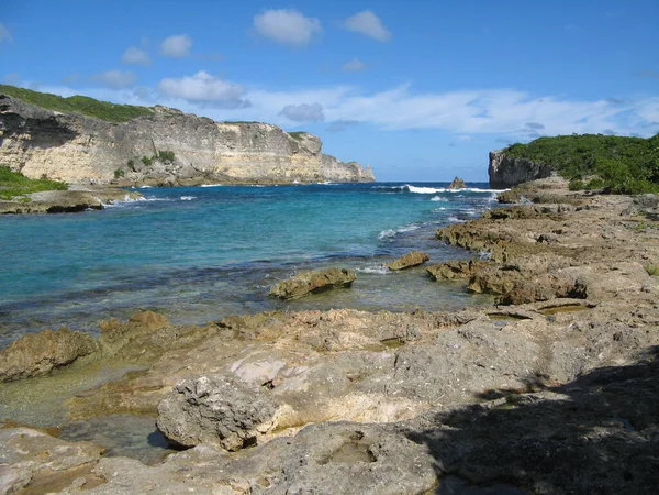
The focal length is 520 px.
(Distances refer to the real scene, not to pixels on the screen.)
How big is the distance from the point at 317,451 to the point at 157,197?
63505 mm

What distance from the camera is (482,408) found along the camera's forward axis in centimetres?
527

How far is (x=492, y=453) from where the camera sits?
4.25 m

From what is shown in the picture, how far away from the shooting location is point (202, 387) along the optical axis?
5676mm

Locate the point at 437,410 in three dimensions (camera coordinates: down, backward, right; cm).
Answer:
(168, -533, 111)

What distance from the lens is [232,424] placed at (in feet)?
18.4

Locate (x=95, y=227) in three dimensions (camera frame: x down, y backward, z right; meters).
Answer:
(-1.17, -29.86, -13.53)

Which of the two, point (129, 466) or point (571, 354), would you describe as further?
point (571, 354)

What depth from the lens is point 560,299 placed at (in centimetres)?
1023

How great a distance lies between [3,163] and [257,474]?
68.6 metres

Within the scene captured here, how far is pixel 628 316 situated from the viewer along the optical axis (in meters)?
8.09

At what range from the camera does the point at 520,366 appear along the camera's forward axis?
6793 mm

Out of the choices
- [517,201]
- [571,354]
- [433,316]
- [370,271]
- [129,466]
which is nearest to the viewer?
[129,466]

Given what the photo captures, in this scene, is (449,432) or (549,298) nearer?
(449,432)

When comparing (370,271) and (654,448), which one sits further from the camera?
(370,271)

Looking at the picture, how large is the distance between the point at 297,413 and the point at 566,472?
3.20 m

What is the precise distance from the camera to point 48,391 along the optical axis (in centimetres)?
785

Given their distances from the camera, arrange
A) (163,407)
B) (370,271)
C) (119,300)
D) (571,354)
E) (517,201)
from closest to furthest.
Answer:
(163,407) → (571,354) → (119,300) → (370,271) → (517,201)

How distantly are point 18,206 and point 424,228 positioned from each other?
3021cm

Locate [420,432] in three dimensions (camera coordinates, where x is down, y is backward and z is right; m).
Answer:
(1.70, -4.76, 0.83)

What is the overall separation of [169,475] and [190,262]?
14.9 metres

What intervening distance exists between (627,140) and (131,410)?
7806 cm

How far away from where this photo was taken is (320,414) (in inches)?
243
